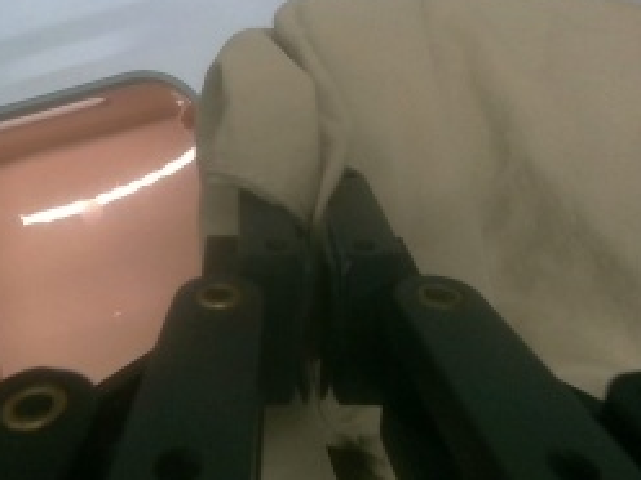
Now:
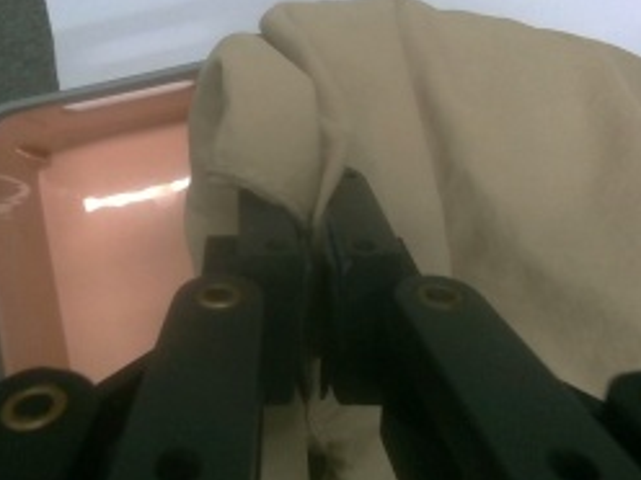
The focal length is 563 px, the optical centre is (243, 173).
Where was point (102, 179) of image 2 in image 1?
[29, 197]
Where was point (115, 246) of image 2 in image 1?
[44, 264]
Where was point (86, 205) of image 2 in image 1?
[14, 223]
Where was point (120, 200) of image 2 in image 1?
[47, 216]
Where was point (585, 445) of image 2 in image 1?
on the gripper
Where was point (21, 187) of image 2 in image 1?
out of view
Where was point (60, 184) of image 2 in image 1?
out of view
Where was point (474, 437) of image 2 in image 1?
on the gripper
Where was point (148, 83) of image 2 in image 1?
[55, 102]
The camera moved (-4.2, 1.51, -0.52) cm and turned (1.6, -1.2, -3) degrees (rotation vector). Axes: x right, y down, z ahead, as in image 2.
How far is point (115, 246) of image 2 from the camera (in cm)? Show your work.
In image 1: (44, 264)
Lens distortion: small
Without the rotation = (44, 264) rotated by (-1.6, 1.2, 3) degrees = (51, 269)
Shift in x = 51 − 115 = -64 px
Pixels from centre = 51 − 243 = -192 px
Depth = (focal length × move right − pixels from centre × move ahead) ÷ shift = (563 × (-4.2) − (-192) × (-0.52)) ÷ (-64) = (-2364.6 − 99.84) ÷ (-64) = -2464.44 ÷ (-64) = 38.5 cm
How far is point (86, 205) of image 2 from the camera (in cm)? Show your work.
In image 1: (14, 223)
Lens distortion: small
Without the rotation = (14, 223) rotated by (-1.6, 1.2, 3) degrees = (24, 227)
Shift in x = 24 − 86 = -62 px
Pixels from centre = 24 − 243 = -219 px
Depth = (focal length × move right − pixels from centre × move ahead) ÷ shift = (563 × (-4.2) − (-219) × (-0.52)) ÷ (-62) = (-2364.6 − 113.88) ÷ (-62) = -2478.48 ÷ (-62) = 40.0 cm
